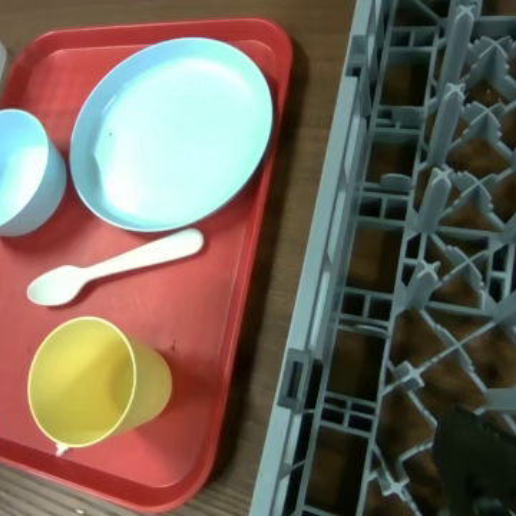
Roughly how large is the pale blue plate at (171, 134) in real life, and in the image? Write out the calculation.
Real size ≈ 18.6 cm
Edge pixels: (94, 212), (248, 58)
Size in pixels = sqrt((248 - 94)^2 + (212 - 58)^2) = 218 px
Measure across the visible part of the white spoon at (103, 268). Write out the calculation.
Real size ≈ 15.9 cm
Edge pixels: (28, 298), (199, 232)
Size in pixels = sqrt((199 - 28)^2 + (298 - 232)^2) = 183 px
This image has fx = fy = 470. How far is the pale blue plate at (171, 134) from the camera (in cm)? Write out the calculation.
Distance = focal length * real size / size in pixels = 470 * 18.6 / 218 = 40.1 cm
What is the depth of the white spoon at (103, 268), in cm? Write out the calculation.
Distance = focal length * real size / size in pixels = 470 * 15.9 / 183 = 40.8 cm
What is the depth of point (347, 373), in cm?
31.4
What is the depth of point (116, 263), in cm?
38.0
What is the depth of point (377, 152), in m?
0.346
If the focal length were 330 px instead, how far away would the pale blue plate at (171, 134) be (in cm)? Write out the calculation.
Distance = focal length * real size / size in pixels = 330 * 18.6 / 218 = 28.2 cm
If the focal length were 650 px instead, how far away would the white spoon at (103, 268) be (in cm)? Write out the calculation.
Distance = focal length * real size / size in pixels = 650 * 15.9 / 183 = 56.5 cm
